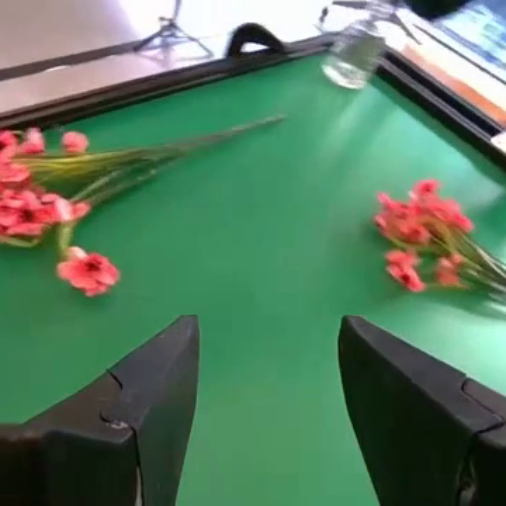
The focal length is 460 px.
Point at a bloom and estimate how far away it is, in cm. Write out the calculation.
Location: (86, 269)
Opposite edges: (66, 257), (111, 286)
Size in pixels = sqrt((111 - 66)**2 + (286 - 257)**2) = 54 px
Actual size ~ 3.8 cm
Distance = focal length * actual size / size in pixels = 460 * 3.8 / 54 = 32.4 cm
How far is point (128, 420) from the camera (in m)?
0.061
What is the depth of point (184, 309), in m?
0.359
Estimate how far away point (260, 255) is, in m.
0.416
